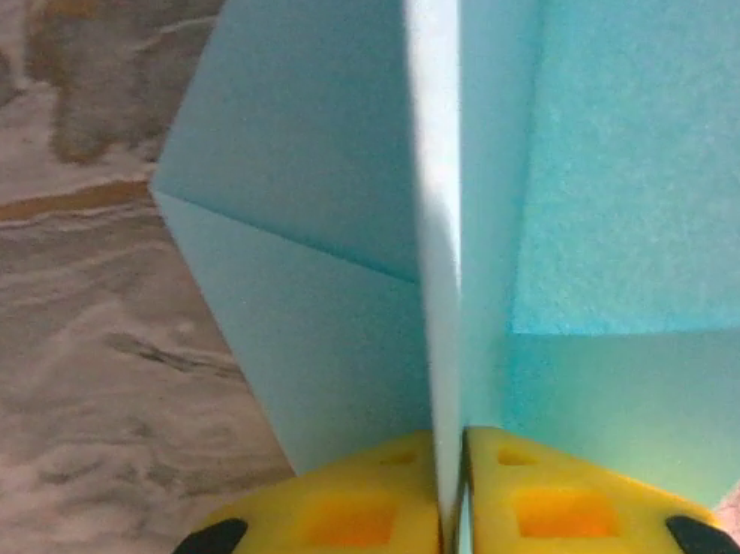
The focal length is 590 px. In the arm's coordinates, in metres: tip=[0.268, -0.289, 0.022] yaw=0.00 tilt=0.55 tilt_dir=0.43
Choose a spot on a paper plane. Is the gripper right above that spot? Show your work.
Paper plane: pixel (634, 147)
Going straight down, the gripper lands at: (432, 436)
Offset right in the image ≈ 0.026 m
Offset up in the image ≈ 0.049 m
Image right, in the arm's axes = (cos(yaw), sin(yaw)) = (cos(0.00), sin(0.00)) = (1.000, 0.000)
Image up, in the arm's axes = (-sin(yaw), cos(yaw)) = (0.000, 1.000)
Move = offset right × image right + offset up × image up = 0.026 × (1.000, 0.000) + 0.049 × (0.000, 1.000) = (0.026, 0.049) m
Goal = tip + move = (0.268, -0.289) + (0.026, 0.049) = (0.294, -0.240) m
Length of the move = √(0.026² + 0.049²) = 0.055 m
Lined up (within 0.02 m)? 0.055 ≥ 0.02, so no
